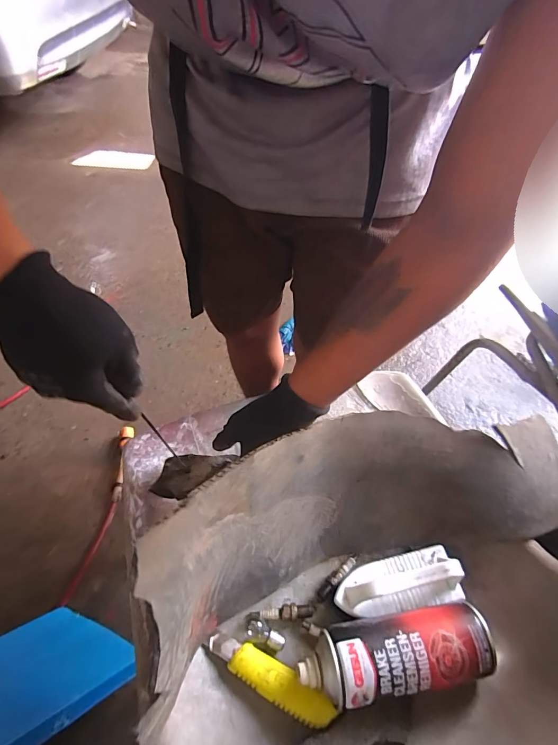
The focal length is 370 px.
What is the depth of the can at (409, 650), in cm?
36.5
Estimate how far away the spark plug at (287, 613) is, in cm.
41.8
